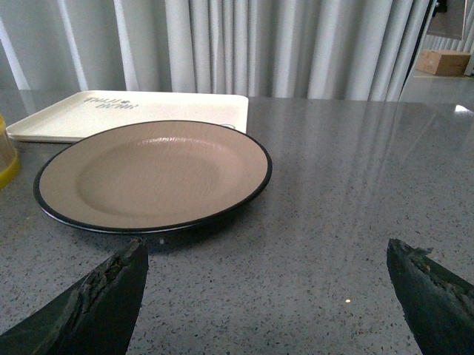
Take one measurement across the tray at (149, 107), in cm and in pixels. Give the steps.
Actual size ≈ 41.9 cm
Opposite edges: (21, 119), (247, 107)
Apparent size = √((247 - 21)² + (119 - 107)²) = 226 px
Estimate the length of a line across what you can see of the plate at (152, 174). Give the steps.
Actual size ≈ 21.8 cm
Opposite edges: (33, 190), (271, 164)
Apparent size = √((271 - 33)² + (190 - 164)²) = 239 px
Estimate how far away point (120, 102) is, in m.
0.667
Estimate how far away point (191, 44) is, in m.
0.671
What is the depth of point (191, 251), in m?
0.261
